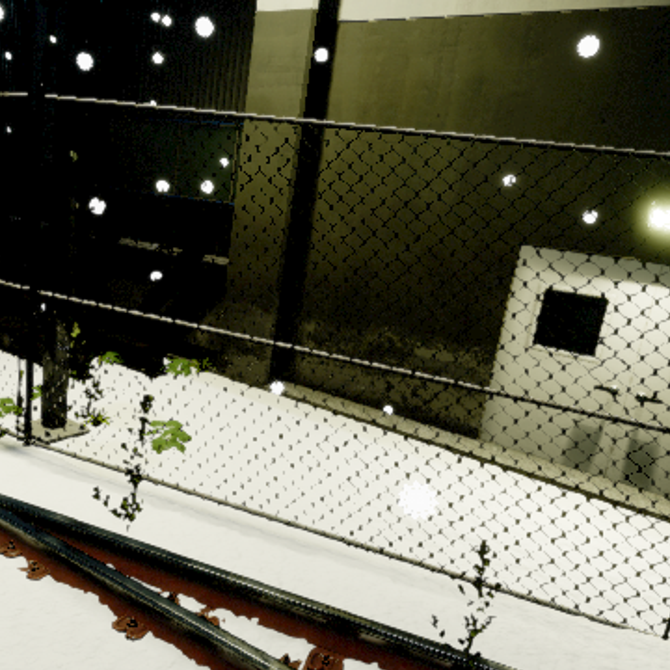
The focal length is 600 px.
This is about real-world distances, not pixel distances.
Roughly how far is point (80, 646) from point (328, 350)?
19.6ft

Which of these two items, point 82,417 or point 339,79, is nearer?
point 82,417

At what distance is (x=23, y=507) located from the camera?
374cm

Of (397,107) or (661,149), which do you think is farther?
(397,107)

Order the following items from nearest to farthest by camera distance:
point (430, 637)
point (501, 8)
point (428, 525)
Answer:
point (430, 637) → point (428, 525) → point (501, 8)

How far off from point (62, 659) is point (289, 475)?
10.3ft

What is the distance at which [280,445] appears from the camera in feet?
21.5

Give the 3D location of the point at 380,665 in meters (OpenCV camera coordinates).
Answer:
(0.24, 1.74, 3.04)

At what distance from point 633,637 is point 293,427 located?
4297mm

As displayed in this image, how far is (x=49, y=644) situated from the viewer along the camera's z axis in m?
2.87

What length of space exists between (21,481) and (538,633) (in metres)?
3.87

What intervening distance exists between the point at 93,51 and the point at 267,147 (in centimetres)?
729

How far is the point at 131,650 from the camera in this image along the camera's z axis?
2.90 m

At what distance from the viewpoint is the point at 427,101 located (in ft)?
25.1

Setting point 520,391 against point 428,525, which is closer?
point 428,525

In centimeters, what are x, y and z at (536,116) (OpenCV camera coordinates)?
(228, -246, 702)

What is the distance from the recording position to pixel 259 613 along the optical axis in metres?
3.26

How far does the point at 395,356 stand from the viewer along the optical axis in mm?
8092

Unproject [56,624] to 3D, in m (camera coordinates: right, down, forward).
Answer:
(-1.47, 1.53, 3.01)

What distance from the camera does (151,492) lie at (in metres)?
4.99

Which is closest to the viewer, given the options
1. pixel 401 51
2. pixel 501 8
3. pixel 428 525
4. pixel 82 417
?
pixel 428 525

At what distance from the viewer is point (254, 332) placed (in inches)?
340

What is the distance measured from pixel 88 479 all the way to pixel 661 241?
6146 millimetres
